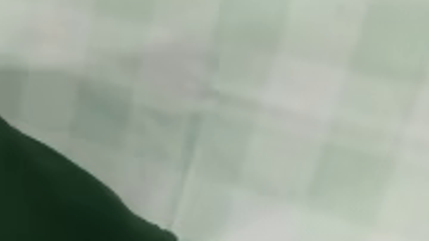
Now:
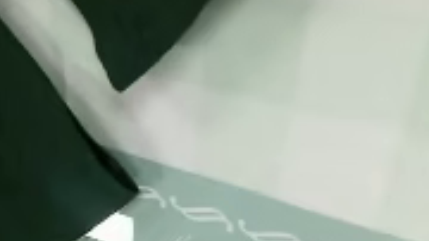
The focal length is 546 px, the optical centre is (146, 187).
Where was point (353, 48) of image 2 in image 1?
out of view
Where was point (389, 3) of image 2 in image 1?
out of view
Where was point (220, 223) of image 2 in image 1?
out of view
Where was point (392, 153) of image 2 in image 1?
out of view
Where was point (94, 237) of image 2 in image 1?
out of view
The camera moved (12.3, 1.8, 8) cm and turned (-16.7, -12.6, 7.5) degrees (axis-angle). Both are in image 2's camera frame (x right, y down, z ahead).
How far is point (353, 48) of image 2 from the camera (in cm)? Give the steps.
Same point in image 1: out of view, so can't triangulate
Depth by eye ≈ 18.9 cm
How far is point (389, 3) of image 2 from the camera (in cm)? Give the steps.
Same point in image 1: out of view, so can't triangulate
Depth by eye ≈ 17.7 cm
